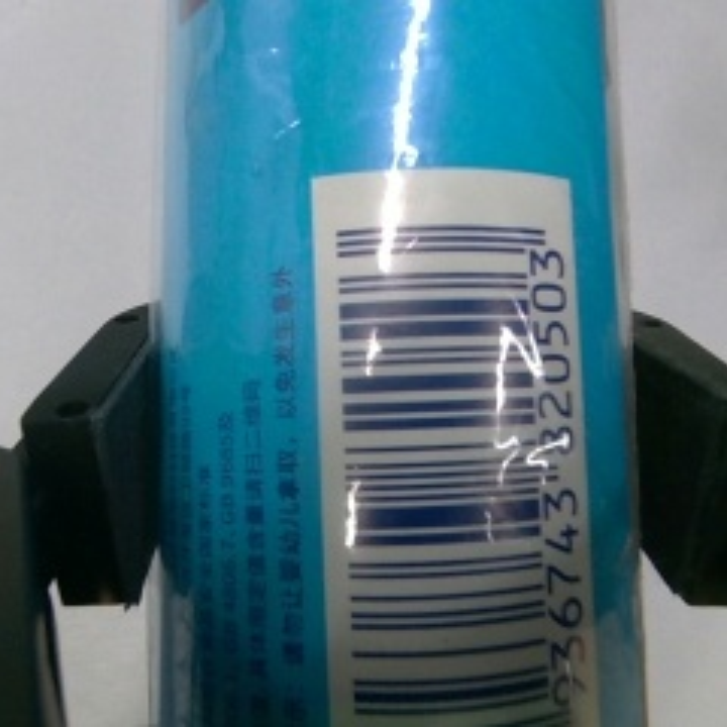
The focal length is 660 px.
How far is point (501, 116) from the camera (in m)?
0.071
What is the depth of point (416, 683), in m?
0.065
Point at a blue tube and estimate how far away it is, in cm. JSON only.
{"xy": [395, 365], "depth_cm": 6.8}
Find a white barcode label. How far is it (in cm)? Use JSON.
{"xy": [446, 455], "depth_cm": 6.7}
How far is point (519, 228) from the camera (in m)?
0.070
